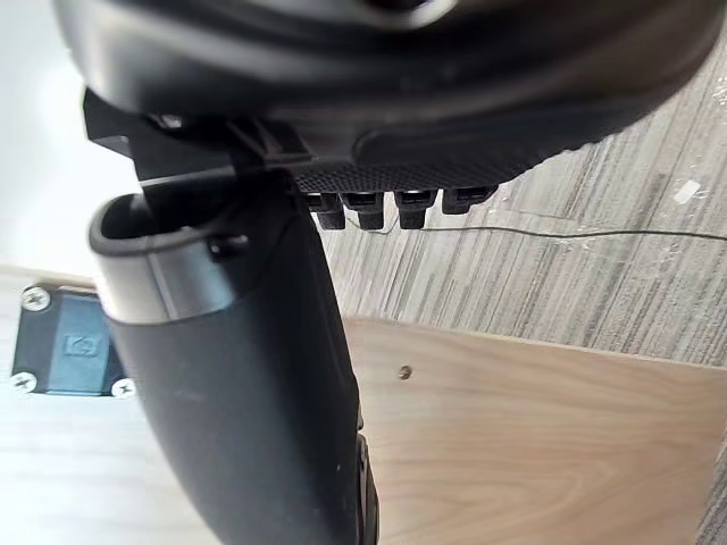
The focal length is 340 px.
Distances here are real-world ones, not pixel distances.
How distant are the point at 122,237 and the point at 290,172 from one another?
2.8 cm

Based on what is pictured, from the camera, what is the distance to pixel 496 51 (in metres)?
0.04

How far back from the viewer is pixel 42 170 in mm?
132

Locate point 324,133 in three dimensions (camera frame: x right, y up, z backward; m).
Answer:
(-0.007, 0.022, -0.053)

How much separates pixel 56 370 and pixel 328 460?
5.69 inches

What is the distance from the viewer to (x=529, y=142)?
0.06 metres

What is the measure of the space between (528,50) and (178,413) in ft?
0.24

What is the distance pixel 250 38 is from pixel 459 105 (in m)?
0.03

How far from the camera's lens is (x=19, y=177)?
13.1cm

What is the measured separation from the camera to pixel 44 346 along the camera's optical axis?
0.452ft

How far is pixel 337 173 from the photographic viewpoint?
0.06 m

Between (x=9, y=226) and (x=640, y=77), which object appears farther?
(x=9, y=226)

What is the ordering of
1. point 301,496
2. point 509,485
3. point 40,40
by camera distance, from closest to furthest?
1. point 301,496
2. point 40,40
3. point 509,485

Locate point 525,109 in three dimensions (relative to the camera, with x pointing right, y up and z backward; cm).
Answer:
(2.2, 2.4, -4.8)

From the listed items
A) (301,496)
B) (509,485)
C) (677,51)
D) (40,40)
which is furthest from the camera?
(509,485)

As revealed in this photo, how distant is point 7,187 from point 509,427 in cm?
33.9

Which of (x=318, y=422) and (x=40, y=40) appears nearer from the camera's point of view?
(x=318, y=422)

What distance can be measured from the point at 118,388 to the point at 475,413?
23.7 centimetres

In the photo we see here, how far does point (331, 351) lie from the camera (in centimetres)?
6.7

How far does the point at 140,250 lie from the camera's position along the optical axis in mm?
46

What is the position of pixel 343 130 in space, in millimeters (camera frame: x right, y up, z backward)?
(-4, 22, -51)

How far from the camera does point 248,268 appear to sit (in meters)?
0.05

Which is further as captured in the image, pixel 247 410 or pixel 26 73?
pixel 26 73
